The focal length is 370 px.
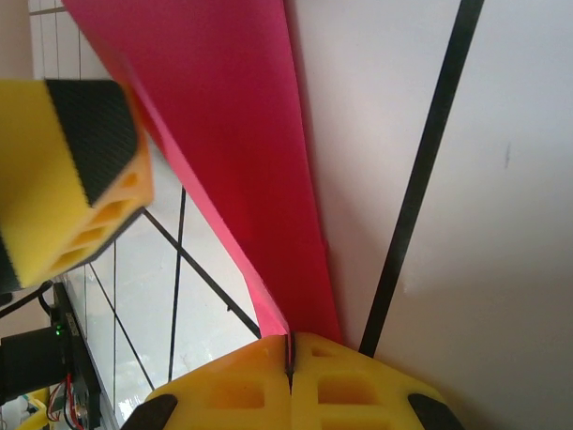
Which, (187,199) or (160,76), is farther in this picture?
(187,199)

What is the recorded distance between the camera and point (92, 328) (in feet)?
1.123

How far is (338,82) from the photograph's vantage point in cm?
8.2

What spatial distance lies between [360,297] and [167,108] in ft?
0.200

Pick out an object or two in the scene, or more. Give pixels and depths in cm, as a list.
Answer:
- pink folds (236, 130): 8.8 cm

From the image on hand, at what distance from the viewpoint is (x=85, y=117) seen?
3.04 inches

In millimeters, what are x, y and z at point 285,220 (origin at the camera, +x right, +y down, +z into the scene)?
(0, 1, 89)

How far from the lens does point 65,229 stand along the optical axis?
0.088 metres

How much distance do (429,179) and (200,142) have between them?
5.1 cm

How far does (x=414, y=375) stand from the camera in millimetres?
74

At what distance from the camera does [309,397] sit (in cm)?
6.3

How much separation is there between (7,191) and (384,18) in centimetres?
8.9

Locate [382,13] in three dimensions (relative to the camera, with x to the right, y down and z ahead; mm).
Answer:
(19, -39, 72)

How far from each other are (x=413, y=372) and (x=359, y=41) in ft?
0.224

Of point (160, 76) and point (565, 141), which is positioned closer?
point (565, 141)

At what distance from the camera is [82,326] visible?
39.1 centimetres

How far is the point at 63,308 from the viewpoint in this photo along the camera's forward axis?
433mm
